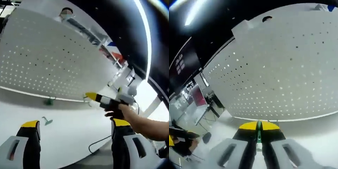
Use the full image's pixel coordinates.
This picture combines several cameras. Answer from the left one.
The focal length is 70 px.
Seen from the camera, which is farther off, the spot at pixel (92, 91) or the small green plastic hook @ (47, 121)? The spot at pixel (92, 91).
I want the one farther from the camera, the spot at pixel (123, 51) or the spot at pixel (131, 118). The spot at pixel (123, 51).
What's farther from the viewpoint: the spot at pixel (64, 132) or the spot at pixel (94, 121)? The spot at pixel (94, 121).
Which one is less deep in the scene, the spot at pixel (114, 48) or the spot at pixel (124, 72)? The spot at pixel (114, 48).
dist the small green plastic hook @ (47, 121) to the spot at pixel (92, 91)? 382 mm.
